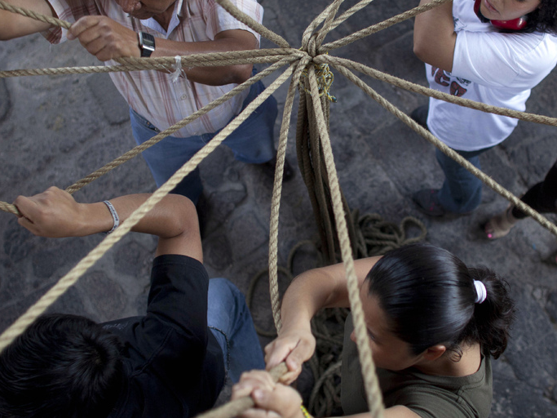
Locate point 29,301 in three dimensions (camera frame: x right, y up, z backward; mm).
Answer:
(-1139, -421, -2708)

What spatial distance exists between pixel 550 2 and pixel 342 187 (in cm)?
149

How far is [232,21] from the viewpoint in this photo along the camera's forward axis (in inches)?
64.4

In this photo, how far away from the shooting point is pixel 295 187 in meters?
2.83

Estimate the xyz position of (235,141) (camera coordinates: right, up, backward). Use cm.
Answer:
(-18, 29, -231)

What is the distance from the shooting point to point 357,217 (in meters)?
2.65

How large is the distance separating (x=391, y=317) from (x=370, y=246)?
1.37m

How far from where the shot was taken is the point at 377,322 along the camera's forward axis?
1244 millimetres

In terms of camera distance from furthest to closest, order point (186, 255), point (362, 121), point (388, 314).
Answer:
point (362, 121), point (186, 255), point (388, 314)

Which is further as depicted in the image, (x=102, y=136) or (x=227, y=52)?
(x=102, y=136)

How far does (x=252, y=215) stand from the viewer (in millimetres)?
2790

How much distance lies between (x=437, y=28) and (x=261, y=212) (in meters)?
1.45

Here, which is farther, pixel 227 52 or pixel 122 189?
pixel 122 189

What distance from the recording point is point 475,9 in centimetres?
168

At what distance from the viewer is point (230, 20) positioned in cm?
163

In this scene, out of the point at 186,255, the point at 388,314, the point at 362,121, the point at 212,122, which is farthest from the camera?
the point at 362,121

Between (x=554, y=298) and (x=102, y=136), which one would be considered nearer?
(x=554, y=298)

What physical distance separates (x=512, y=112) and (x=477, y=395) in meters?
0.72

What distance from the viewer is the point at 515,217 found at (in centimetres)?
244

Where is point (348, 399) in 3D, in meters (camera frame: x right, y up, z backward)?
(0.20, -0.52, -1.51)

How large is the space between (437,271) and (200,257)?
72cm

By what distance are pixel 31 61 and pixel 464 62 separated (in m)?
2.55

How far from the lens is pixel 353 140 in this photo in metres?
2.88
